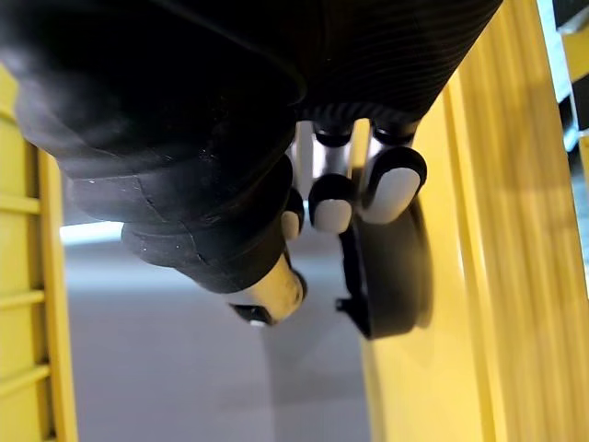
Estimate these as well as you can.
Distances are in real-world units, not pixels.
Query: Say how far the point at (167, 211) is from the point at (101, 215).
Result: around 1.7 centimetres
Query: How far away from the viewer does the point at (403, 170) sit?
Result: around 10.7 centimetres
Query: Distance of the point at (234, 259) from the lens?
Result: around 8.1 centimetres
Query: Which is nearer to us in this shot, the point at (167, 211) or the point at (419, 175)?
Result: the point at (167, 211)
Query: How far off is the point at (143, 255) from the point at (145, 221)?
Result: around 2.1 centimetres
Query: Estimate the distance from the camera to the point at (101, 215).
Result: around 6.5 centimetres
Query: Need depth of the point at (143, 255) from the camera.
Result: around 8.2 centimetres
